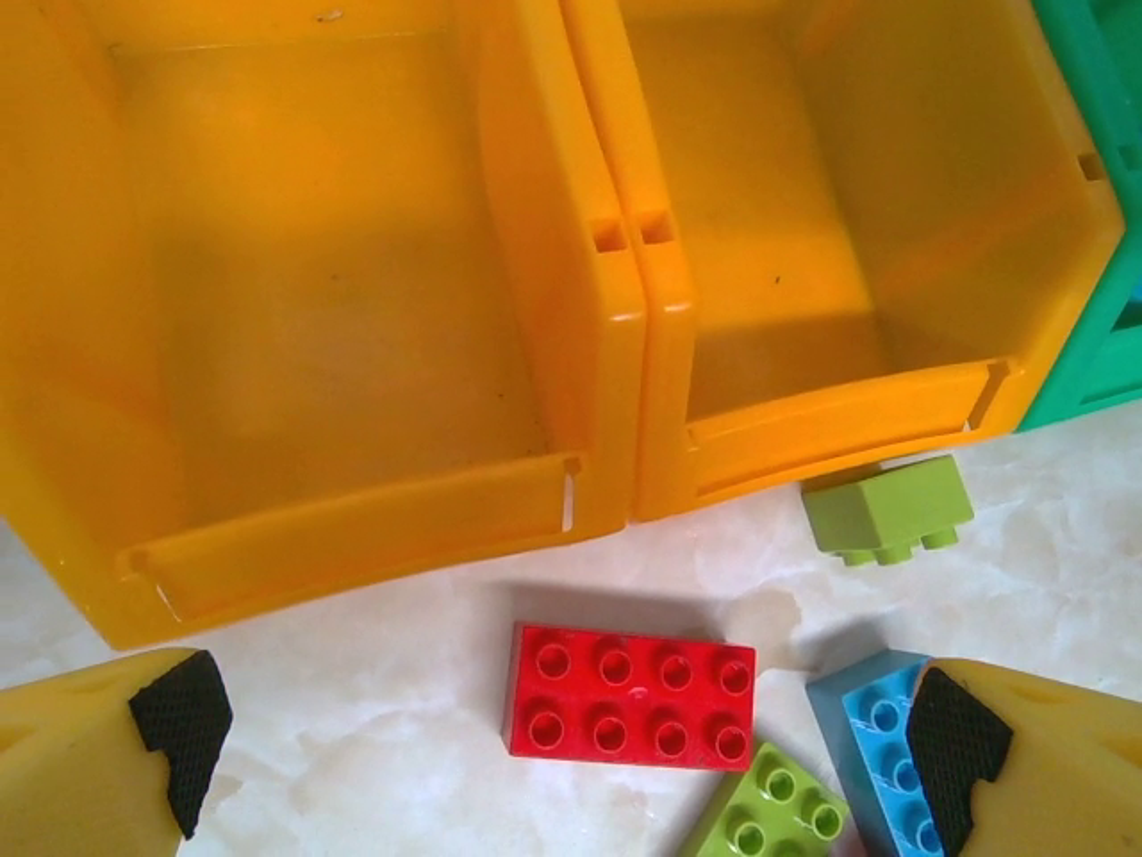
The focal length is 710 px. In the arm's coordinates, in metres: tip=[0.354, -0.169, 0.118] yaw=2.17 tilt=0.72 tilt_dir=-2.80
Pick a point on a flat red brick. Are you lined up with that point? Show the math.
Flat red brick: pixel (630, 693)
Spot straight below the gripper: (478, 645)
Error right in the picture ≈ 0.036 m
Error up in the picture ≈ -0.011 m
Picture right, in the arm's axes = (cos(yaw), sin(yaw)) = (cos(2.17), sin(2.17)) = (-0.564, 0.826)
Picture up, in the arm's axes = (-sin(yaw), cos(yaw)) = (-0.826, -0.564)
Move = error right * picture right + error up * picture up = 0.036 * (-0.564, 0.826) + (-0.011) * (-0.826, -0.564) = (-0.011, 0.036) m
Target = tip + move = (0.354, -0.169) + (-0.011, 0.036) = (0.343, -0.133) m
Distance to move = sqrt((-0.011)^2 + 0.036^2) = 0.038 m
Lined up (within 0.02 m)? 0.038 >= 0.02, so no
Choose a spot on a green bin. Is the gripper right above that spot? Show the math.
Green bin: pixel (1098, 340)
Spot straight below the gripper: (478, 645)
Error right in the picture ≈ 0.155 m
Error up in the picture ≈ 0.080 m
Picture right, in the arm's axes = (cos(yaw), sin(yaw)) = (cos(2.17), sin(2.17)) = (-0.564, 0.826)
Picture up, in the arm's axes = (-sin(yaw), cos(yaw)) = (-0.826, -0.564)
Move = error right * picture right + error up * picture up = 0.155 * (-0.564, 0.826) + 0.080 * (-0.826, -0.564) = (-0.153, 0.083) m
Target = tip + move = (0.354, -0.169) + (-0.153, 0.083) = (0.201, -0.086) m
Distance to move = sqrt((-0.153)^2 + 0.083^2) = 0.174 m
Lined up (within 0.02 m)? 0.174 >= 0.02, so no
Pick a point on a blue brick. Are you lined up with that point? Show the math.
Blue brick: pixel (871, 732)
Spot straight below the gripper: (478, 645)
Error right in the picture ≈ 0.104 m
Error up in the picture ≈ -0.023 m
Picture right, in the arm's axes = (cos(yaw), sin(yaw)) = (cos(2.17), sin(2.17)) = (-0.564, 0.826)
Picture up, in the arm's axes = (-sin(yaw), cos(yaw)) = (-0.826, -0.564)
Move = error right * picture right + error up * picture up = 0.104 * (-0.564, 0.826) + (-0.023) * (-0.826, -0.564) = (-0.040, 0.099) m
Target = tip + move = (0.354, -0.169) + (-0.040, 0.099) = (0.314, -0.070) m
Distance to move = sqrt((-0.040)^2 + 0.099^2) = 0.107 m
Lined up (within 0.02 m)? 0.107 >= 0.02, so no
